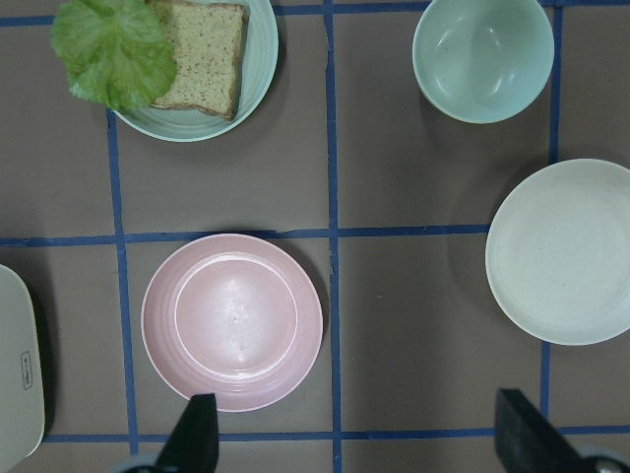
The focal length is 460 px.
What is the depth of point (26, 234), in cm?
52.1
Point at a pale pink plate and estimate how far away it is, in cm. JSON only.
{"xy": [232, 324], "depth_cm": 52.8}
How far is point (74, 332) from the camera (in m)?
0.533
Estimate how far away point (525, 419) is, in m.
0.127
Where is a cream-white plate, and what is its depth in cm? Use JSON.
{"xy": [558, 236], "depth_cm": 50.2}
